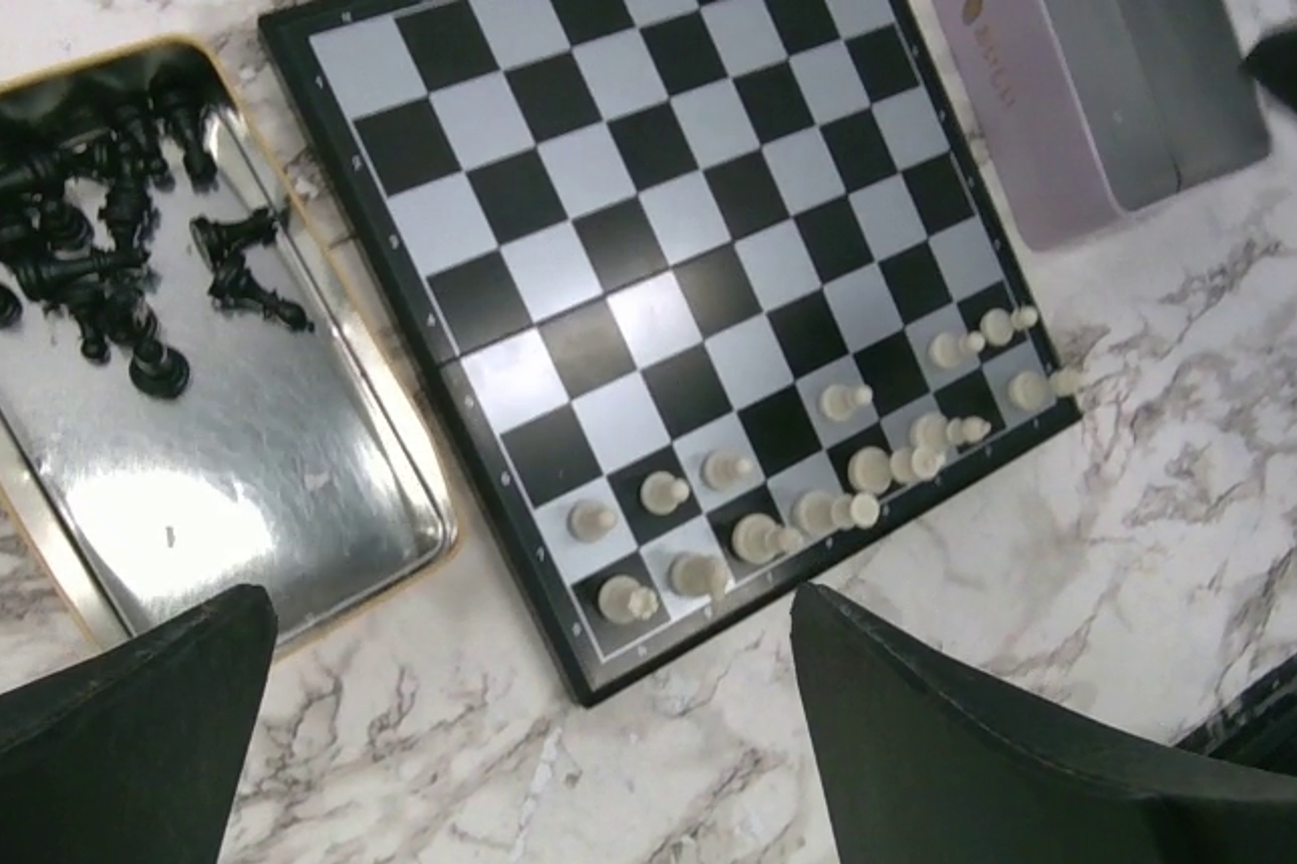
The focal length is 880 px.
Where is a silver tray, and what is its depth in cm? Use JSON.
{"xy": [264, 482], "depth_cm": 31.6}
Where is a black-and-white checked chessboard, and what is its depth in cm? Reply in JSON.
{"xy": [661, 192], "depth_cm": 35.5}
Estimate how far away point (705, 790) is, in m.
0.364
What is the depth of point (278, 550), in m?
0.315
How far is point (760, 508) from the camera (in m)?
0.360
